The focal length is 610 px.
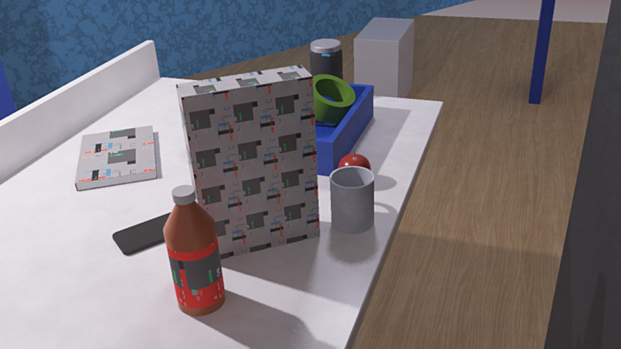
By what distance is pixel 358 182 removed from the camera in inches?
41.10

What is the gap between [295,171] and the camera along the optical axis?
939 millimetres

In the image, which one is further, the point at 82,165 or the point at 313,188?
the point at 82,165

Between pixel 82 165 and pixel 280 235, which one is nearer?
pixel 280 235

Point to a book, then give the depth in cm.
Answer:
[116, 158], 125.6 cm

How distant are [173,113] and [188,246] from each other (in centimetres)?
75.1

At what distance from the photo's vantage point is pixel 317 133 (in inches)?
53.16

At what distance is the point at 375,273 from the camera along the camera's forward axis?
92.7 cm

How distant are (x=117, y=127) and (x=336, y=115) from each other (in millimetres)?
528

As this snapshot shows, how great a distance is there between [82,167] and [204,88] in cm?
49.9

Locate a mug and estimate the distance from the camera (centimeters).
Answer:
(352, 201), 98.3 centimeters

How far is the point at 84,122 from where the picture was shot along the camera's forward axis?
1.45 m

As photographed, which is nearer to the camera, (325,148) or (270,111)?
(270,111)

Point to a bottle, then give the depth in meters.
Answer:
(193, 255), 0.808 meters

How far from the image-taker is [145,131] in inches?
53.59

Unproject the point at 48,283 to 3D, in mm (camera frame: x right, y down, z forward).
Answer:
(-402, 168, 939)

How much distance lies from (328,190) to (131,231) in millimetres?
359

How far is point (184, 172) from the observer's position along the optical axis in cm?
122.7

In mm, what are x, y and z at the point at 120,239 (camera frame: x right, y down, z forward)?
(-316, 108, 1019)

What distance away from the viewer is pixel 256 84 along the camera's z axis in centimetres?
85.7
